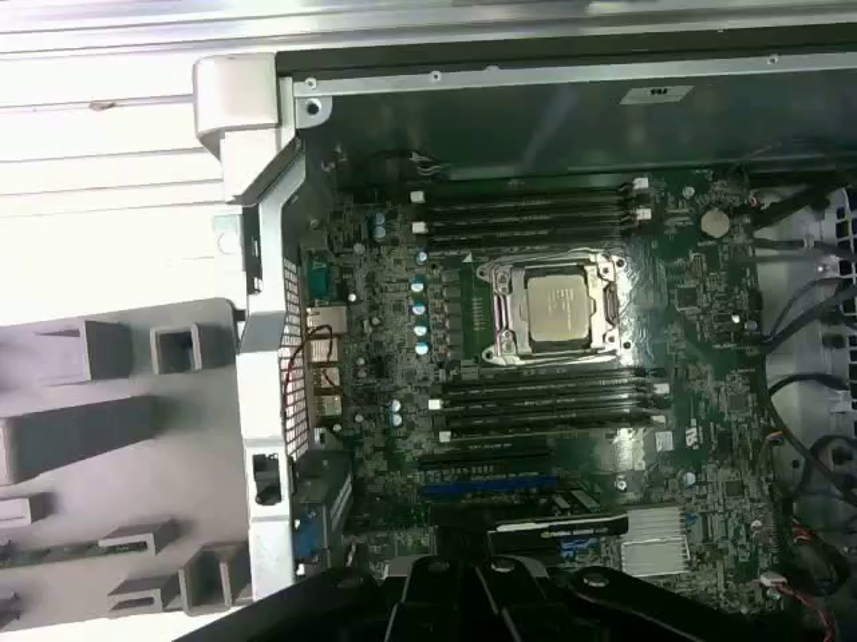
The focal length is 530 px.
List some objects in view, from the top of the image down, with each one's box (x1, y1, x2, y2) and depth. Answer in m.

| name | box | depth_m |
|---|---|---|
| green computer motherboard | [301, 170, 777, 613] | 0.355 |
| black memory slot | [426, 225, 633, 251] | 0.360 |
| black cable | [753, 238, 857, 262] | 0.372 |
| black cable | [762, 285, 857, 354] | 0.336 |
| black cable | [769, 373, 849, 397] | 0.361 |
| black memory slot | [445, 391, 656, 419] | 0.353 |
| black cable | [790, 435, 857, 500] | 0.358 |

